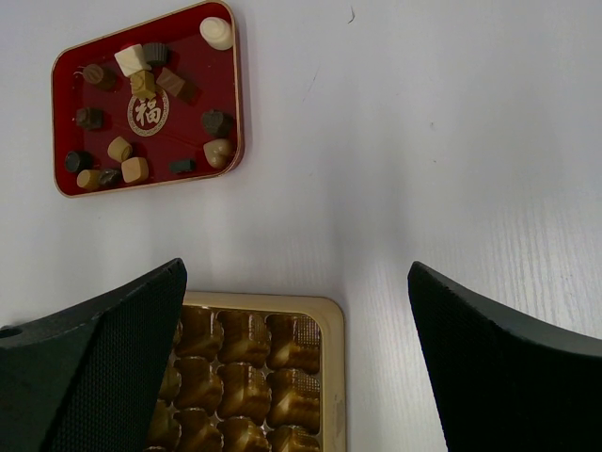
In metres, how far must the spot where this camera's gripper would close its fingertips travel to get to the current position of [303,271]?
0.175

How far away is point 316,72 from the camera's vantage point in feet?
1.057

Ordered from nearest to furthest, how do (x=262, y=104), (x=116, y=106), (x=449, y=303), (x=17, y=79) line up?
(x=449, y=303)
(x=262, y=104)
(x=116, y=106)
(x=17, y=79)

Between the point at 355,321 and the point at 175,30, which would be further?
the point at 175,30

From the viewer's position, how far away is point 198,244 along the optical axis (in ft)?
1.187

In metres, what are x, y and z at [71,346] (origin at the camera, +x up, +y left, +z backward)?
(-0.025, 0.048, -0.077)

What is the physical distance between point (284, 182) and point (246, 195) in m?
0.039

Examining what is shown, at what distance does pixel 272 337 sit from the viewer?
0.283 meters

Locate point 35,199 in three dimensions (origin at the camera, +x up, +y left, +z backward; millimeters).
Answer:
(32, 327, -446)

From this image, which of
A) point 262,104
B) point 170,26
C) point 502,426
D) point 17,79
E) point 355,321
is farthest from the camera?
point 17,79

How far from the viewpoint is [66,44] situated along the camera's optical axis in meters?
0.433

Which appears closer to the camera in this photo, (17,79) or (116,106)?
(116,106)

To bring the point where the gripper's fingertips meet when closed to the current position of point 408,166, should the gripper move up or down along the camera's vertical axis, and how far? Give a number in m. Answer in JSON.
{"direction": "up", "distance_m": 0.065}

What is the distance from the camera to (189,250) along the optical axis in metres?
0.365

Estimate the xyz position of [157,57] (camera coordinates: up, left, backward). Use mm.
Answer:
(167, 145, -365)

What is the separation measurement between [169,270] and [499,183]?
0.793ft

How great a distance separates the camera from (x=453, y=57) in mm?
283

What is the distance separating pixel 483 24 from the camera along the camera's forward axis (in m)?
0.276

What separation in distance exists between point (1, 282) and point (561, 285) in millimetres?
604

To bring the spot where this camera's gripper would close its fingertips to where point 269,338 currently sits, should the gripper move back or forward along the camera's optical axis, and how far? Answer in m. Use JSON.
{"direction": "forward", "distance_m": 0.134}

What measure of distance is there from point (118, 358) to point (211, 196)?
272 mm

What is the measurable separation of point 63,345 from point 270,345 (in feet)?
0.727

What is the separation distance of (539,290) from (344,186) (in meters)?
0.163

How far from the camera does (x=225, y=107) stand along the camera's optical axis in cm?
35.2

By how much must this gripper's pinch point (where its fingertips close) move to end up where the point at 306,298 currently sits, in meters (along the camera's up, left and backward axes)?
(-0.043, -0.006, -0.162)

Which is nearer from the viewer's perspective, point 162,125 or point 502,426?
point 502,426

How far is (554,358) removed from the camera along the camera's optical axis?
2.50 inches
